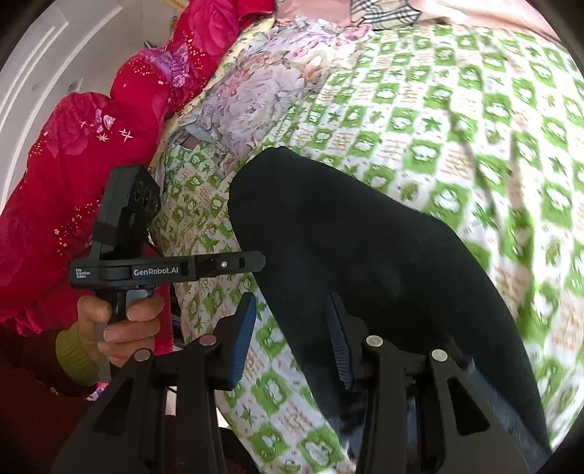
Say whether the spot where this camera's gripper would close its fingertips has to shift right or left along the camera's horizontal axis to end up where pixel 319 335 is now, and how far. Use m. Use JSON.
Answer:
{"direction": "right", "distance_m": 0.024}

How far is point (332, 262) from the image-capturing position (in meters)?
0.189

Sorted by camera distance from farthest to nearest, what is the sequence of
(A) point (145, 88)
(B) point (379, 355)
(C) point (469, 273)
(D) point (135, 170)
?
(A) point (145, 88) → (D) point (135, 170) → (C) point (469, 273) → (B) point (379, 355)

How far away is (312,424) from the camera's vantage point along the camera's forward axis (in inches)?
5.70

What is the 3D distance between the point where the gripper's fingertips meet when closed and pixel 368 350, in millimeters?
64

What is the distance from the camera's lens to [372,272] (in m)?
0.164

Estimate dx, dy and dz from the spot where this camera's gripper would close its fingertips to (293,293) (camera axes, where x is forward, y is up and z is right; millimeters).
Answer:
(74, -13, 2)

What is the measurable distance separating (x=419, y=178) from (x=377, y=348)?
0.591 feet

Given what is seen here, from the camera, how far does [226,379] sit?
0.063 meters

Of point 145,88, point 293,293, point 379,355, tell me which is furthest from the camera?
point 145,88

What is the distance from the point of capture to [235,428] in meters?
0.186

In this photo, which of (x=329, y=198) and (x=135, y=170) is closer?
(x=135, y=170)

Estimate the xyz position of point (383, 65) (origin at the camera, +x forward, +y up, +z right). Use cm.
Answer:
(26.0, 28.6, 15.4)

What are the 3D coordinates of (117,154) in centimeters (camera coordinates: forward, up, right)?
(32.9, 17.3, -34.7)

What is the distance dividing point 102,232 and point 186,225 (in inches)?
14.09

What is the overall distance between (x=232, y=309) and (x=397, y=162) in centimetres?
26.2

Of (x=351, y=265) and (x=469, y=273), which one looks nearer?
(x=469, y=273)

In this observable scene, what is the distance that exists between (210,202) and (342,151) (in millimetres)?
269

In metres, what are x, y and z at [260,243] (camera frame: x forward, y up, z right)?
(0.251, -0.004, -0.033)

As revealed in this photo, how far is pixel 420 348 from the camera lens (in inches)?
4.73

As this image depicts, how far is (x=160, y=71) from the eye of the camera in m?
0.341

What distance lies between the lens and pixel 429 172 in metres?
0.181

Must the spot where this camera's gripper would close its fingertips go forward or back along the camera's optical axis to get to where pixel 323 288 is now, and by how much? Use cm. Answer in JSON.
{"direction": "forward", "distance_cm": 5.7}

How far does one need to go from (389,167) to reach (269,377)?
252 millimetres

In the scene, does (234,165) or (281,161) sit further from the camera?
(234,165)

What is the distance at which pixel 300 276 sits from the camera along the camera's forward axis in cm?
20.4

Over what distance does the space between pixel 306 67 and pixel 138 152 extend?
379 millimetres
